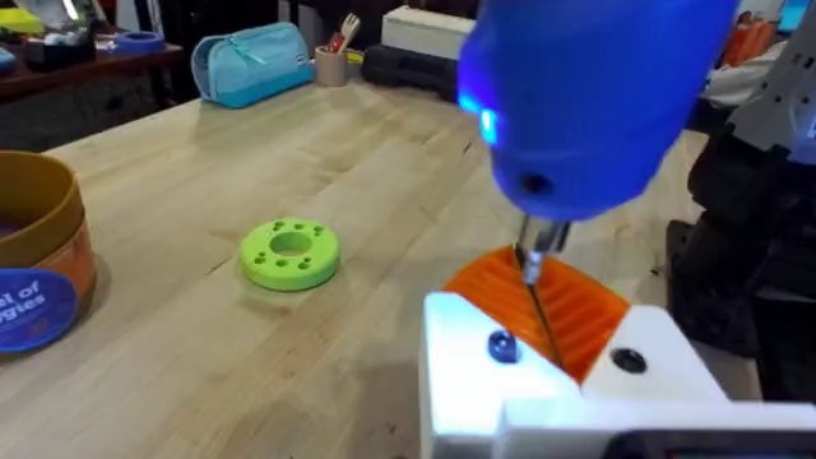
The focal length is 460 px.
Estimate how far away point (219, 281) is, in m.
0.407
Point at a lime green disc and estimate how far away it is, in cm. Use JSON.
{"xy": [290, 247], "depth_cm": 44.1}
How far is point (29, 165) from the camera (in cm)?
36.3
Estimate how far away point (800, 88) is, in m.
0.319
